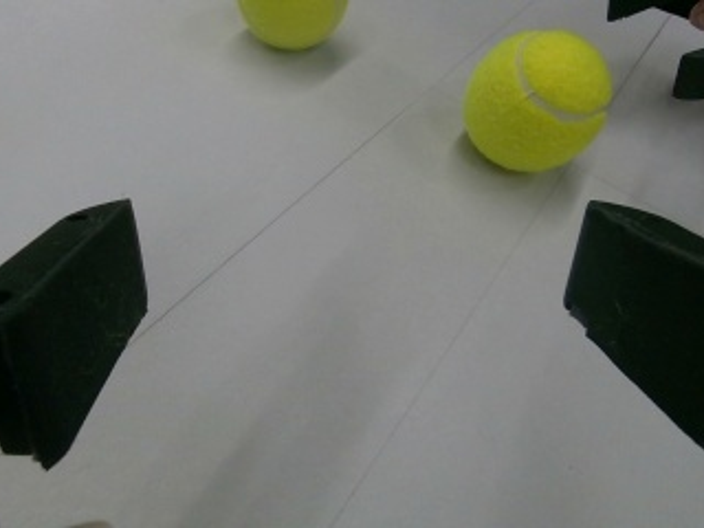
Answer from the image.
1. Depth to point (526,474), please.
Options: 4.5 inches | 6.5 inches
6.5 inches
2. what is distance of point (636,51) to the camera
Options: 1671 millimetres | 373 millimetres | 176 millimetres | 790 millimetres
373 millimetres
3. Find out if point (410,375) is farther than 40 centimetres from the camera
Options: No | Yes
No
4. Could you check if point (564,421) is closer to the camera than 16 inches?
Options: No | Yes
Yes
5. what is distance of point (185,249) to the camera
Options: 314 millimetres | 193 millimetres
193 millimetres
